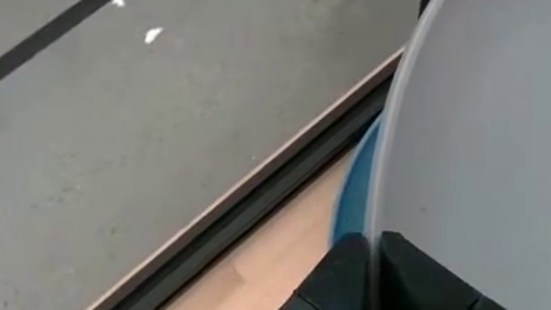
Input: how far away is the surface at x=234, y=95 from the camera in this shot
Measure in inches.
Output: Close to 53.2 inches.
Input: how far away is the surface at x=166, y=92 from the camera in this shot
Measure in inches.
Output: Close to 54.8 inches.
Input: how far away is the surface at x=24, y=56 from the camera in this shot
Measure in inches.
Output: Close to 61.4 inches.
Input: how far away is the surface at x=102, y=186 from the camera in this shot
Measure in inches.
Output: Close to 51.5 inches.
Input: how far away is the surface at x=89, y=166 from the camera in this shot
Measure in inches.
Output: Close to 52.7 inches.
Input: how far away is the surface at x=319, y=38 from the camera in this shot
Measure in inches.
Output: Close to 54.1 inches.
